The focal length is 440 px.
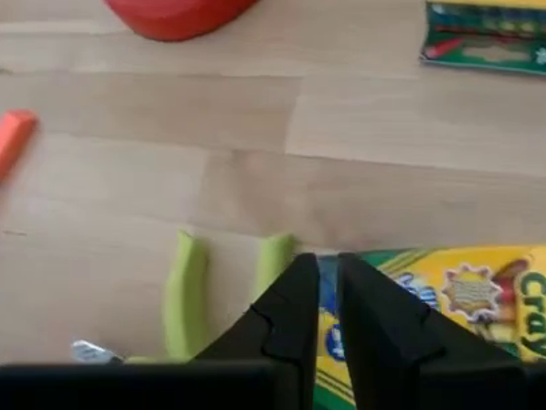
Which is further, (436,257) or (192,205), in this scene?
(192,205)

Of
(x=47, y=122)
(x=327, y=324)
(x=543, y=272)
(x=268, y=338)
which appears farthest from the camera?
(x=47, y=122)

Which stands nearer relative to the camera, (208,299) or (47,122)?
(208,299)

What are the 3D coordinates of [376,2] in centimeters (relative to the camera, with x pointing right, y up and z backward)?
(5.9, 11.5, -24.2)

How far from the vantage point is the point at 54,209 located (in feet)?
0.989

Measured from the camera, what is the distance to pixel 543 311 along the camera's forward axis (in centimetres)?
15.7

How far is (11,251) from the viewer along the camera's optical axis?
1.010ft

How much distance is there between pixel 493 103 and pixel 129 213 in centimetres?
21.6

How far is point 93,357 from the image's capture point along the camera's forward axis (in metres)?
0.259

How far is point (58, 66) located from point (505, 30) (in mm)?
307

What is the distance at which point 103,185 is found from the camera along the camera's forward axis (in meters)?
0.289

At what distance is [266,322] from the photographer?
7.0 cm

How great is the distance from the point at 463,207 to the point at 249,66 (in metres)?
0.150

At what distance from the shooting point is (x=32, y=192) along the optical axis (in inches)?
12.34

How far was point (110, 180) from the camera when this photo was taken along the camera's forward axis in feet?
0.944

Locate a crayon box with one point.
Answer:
(451, 311)

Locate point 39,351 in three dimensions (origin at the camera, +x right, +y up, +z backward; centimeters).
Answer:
(-14.6, -9.2, -27.8)

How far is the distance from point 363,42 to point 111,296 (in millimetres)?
209
